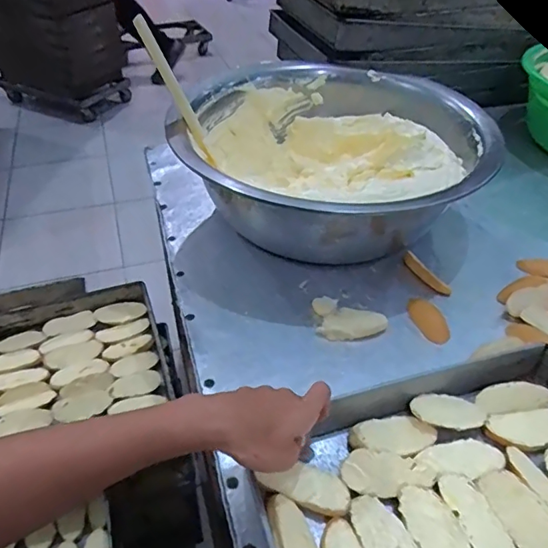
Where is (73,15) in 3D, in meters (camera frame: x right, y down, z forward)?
(-0.774, -0.994, 1.883)

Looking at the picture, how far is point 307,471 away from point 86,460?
0.217m

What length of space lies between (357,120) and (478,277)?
35.5 cm

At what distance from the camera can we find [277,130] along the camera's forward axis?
916 mm

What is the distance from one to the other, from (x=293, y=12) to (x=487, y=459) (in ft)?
3.360

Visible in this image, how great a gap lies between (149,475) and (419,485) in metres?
0.517

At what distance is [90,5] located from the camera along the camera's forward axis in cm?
185.2

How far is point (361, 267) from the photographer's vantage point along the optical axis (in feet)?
2.351

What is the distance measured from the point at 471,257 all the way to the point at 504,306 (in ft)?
0.378

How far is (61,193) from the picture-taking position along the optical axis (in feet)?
6.006

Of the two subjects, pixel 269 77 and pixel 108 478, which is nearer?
pixel 108 478

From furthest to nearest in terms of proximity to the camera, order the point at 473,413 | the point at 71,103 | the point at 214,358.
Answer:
the point at 71,103
the point at 214,358
the point at 473,413

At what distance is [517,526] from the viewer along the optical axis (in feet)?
1.420

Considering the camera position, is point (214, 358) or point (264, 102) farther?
point (264, 102)

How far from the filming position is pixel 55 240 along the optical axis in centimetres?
168.0

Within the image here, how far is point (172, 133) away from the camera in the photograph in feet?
2.266

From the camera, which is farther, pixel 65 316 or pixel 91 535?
pixel 65 316

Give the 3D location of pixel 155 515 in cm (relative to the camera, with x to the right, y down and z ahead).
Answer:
(-22.2, 45.2, 91.8)

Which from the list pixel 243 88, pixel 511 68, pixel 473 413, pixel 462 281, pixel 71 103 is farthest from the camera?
pixel 71 103

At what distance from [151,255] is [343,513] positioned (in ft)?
4.262

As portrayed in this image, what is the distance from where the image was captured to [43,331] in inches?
34.83

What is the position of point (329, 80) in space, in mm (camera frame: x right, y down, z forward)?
(99, -349, 882)

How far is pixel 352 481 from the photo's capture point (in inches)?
18.09
